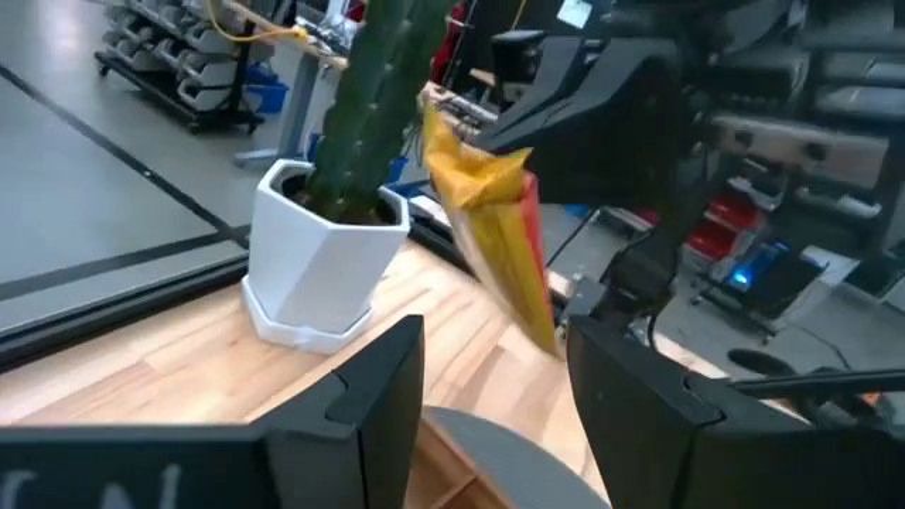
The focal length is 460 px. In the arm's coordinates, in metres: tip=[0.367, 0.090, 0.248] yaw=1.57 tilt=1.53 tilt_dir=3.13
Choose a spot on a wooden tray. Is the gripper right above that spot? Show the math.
Wooden tray: at (447, 482)
Where the gripper would land: below the picture
Error right in the picture ~ 0.075 m
Error up in the picture ~ 0.155 m
Picture right, in the arm's axes = (cos(yaw), sin(yaw)) = (cos(1.57), sin(1.57)) = (0.001, 1.000)
Picture up, in the arm's axes = (-sin(yaw), cos(yaw)) = (-1.000, 0.001)
Move = error right * picture right + error up * picture up = 0.075 * (0.001, 1.000) + 0.155 * (-1.000, 0.001) = (-0.155, 0.075) m
New position = tip + move = (0.367, 0.090) + (-0.155, 0.075) = (0.212, 0.165) m
Distance to move = sqrt((-0.155)**2 + 0.075**2) = 0.172 m
Lined up (within 0.02 m)? 0.172 >= 0.02, so no
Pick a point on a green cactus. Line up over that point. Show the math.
Green cactus: at (372, 112)
Where the gripper would land: below the picture
Error right in the picture ~ -0.081 m
Error up in the picture ~ 0.272 m
Picture right, in the arm's axes = (cos(yaw), sin(yaw)) = (cos(1.57), sin(1.57)) = (0.001, 1.000)
Picture up, in the arm's axes = (-sin(yaw), cos(yaw)) = (-1.000, 0.001)
Move = error right * picture right + error up * picture up = -0.081 * (0.001, 1.000) + 0.272 * (-1.000, 0.001) = (-0.272, -0.081) m
New position = tip + move = (0.367, 0.090) + (-0.272, -0.081) = (0.095, 0.009) m
Distance to move = sqrt((-0.272)**2 + (-0.081)**2) = 0.284 m
Lined up already (within 0.02 m)? 0.284 >= 0.02, so no
